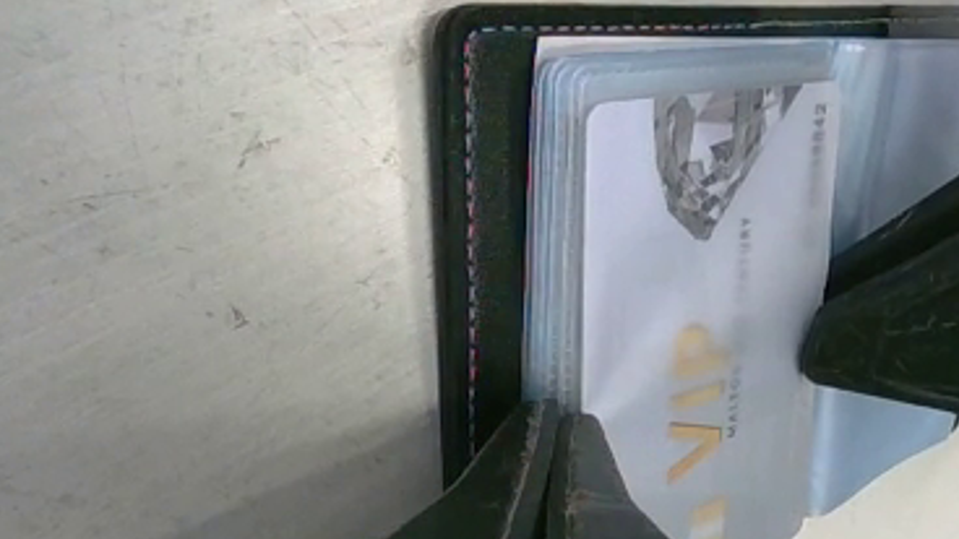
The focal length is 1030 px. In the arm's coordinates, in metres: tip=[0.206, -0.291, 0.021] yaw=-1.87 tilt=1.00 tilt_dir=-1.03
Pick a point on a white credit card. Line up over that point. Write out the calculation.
White credit card: at (707, 196)
Spot straight below the gripper: (514, 418)
Gap right in the picture ≈ 0.027 m
Gap up in the picture ≈ 0.034 m
Picture right, in the arm's axes = (cos(yaw), sin(yaw)) = (cos(-1.87), sin(-1.87)) = (-0.295, -0.956)
Picture up, in the arm's axes = (-sin(yaw), cos(yaw)) = (0.956, -0.295)
Move = gap right × picture right + gap up × picture up = 0.027 × (-0.295, -0.956) + 0.034 × (0.956, -0.295) = (0.025, -0.036) m
New position = tip + move = (0.206, -0.291) + (0.025, -0.036) = (0.231, -0.327) m
Distance to move = √(0.025² + (-0.036)²) = 0.044 m
Already lined up (within 0.02 m)? 0.044 ≥ 0.02, so no
